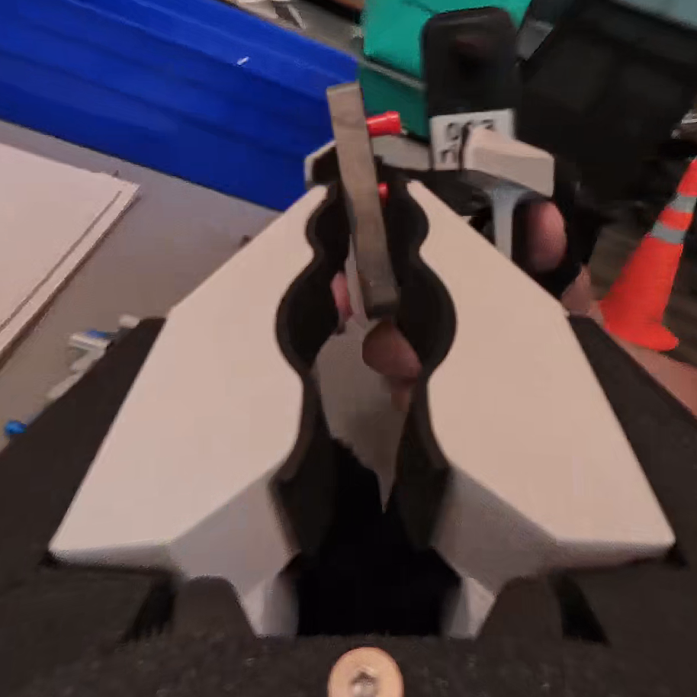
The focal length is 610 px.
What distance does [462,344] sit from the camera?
0.091 m

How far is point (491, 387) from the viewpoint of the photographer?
84 mm

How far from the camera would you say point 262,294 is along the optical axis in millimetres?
101

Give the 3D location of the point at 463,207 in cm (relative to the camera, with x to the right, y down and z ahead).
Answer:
(4.9, -6.2, 24.9)

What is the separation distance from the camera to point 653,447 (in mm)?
76

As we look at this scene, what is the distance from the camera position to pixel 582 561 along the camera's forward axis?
6.6 cm

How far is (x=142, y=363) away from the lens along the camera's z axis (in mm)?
90

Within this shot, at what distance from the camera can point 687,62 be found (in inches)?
42.68

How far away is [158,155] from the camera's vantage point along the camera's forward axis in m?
0.455

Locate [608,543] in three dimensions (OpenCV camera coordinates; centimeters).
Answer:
(2.8, 2.0, 6.7)

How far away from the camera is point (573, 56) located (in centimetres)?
128.2

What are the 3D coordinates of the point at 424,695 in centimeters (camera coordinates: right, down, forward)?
(0.6, 2.7, 5.4)
